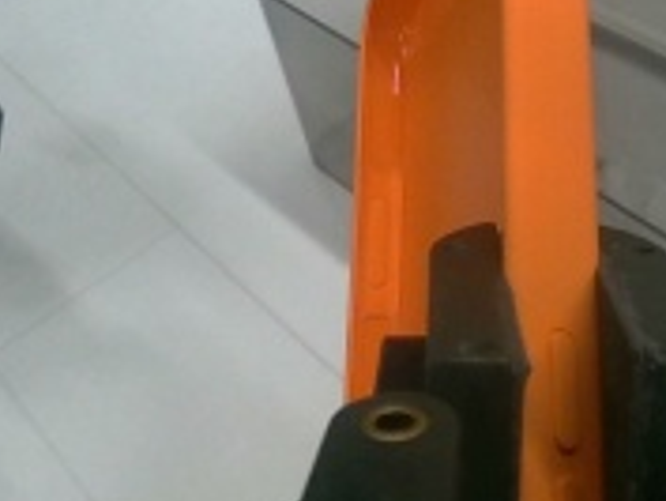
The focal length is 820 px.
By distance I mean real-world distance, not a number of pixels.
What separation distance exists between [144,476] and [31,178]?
0.176 meters

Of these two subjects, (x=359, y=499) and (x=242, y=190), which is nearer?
(x=359, y=499)

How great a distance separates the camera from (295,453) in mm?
298

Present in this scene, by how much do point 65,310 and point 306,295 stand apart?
0.333 ft

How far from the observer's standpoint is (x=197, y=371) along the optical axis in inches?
12.96

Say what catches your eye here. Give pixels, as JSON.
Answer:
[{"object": "orange phone case", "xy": [479, 163]}]

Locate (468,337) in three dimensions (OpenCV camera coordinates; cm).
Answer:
(1.3, 0.8, 7.8)

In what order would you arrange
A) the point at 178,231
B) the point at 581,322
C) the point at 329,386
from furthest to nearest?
the point at 178,231, the point at 329,386, the point at 581,322

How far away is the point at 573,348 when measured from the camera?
8.7 centimetres

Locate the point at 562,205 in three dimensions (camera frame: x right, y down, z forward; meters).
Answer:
(0.027, -0.005, 0.092)

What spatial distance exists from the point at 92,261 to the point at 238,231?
0.210ft

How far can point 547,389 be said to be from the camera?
0.281 feet

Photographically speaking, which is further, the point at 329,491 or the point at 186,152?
the point at 186,152

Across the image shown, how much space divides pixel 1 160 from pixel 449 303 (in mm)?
388

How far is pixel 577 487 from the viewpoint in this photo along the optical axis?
0.269 ft

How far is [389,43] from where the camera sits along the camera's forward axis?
251 mm

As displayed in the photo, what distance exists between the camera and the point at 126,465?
12.21 inches

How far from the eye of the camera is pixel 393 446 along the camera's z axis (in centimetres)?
6.7
